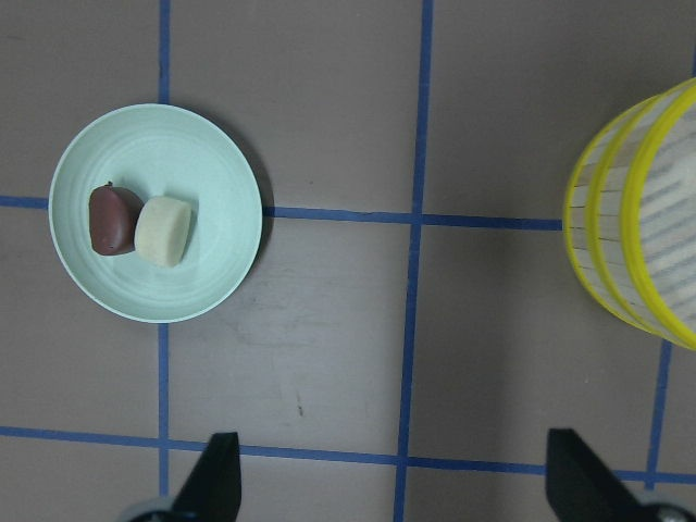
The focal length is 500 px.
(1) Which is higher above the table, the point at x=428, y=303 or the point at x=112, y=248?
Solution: point at x=112, y=248
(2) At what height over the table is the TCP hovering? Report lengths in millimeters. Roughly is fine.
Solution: 322
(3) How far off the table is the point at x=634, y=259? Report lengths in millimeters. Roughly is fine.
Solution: 124
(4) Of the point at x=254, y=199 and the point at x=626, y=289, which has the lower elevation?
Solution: point at x=254, y=199
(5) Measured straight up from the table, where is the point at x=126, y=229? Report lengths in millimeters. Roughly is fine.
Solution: 40
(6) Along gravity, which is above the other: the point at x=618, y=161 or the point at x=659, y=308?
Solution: point at x=659, y=308
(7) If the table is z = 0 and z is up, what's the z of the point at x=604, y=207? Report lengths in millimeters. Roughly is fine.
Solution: 89
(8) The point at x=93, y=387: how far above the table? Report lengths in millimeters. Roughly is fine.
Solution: 0
